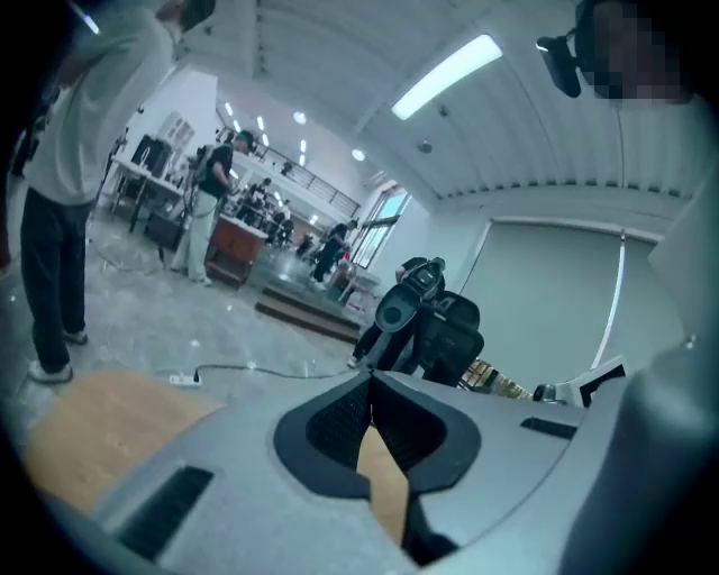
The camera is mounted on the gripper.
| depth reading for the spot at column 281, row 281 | 8 feet |
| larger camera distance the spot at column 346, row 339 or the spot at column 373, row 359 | the spot at column 346, row 339 |
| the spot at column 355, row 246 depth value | 21 feet |
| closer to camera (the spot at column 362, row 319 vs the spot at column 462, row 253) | the spot at column 462, row 253 |
